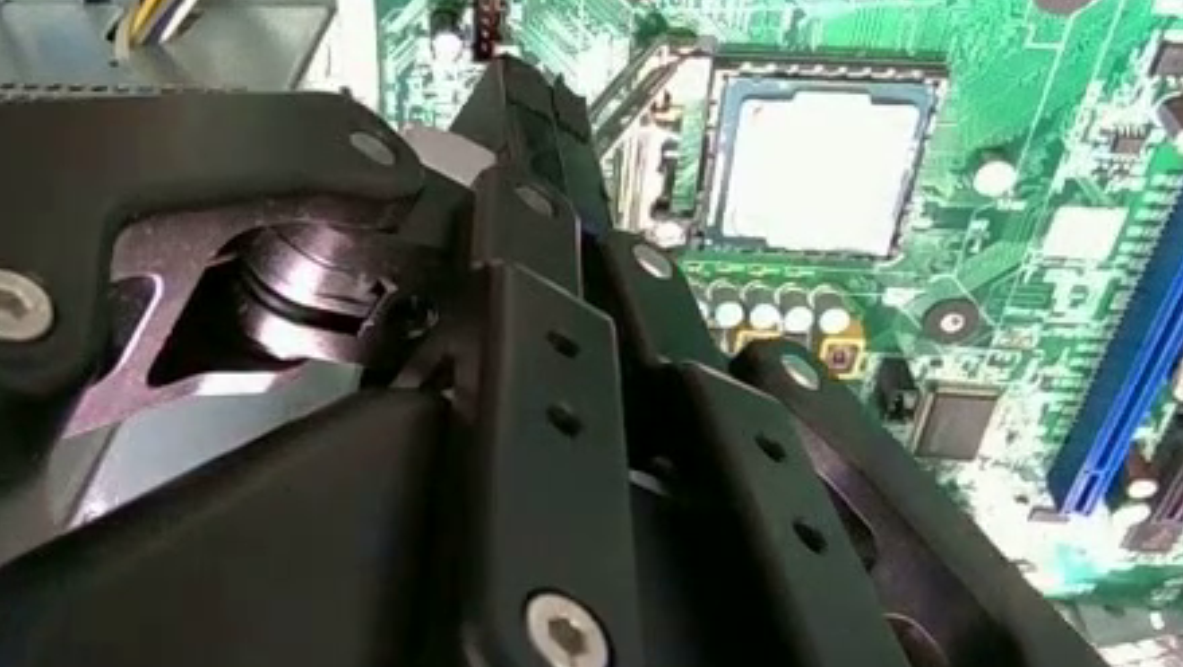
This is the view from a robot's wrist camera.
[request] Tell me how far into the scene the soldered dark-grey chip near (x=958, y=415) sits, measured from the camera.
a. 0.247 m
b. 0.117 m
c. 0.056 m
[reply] a
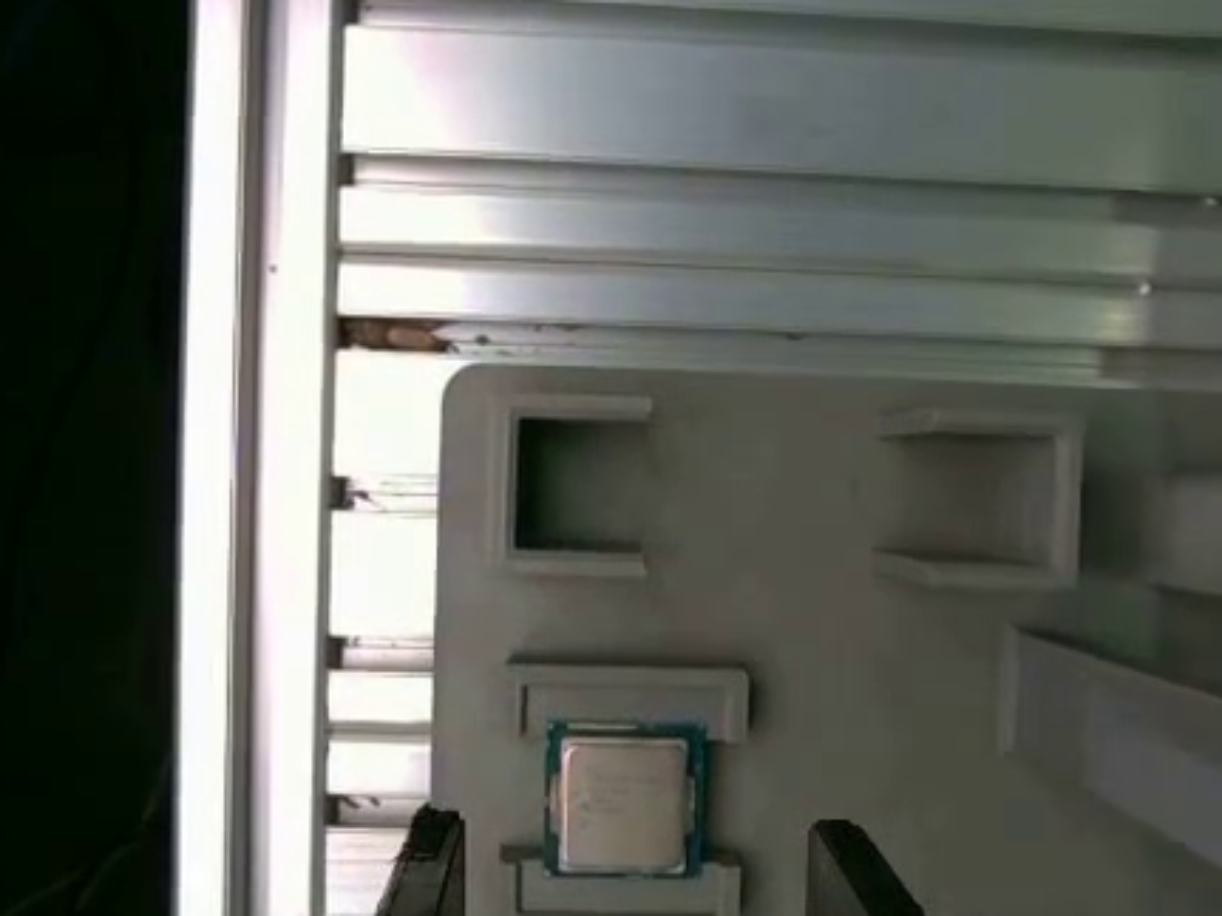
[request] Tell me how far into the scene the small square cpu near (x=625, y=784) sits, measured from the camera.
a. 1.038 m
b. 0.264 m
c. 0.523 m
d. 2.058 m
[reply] b
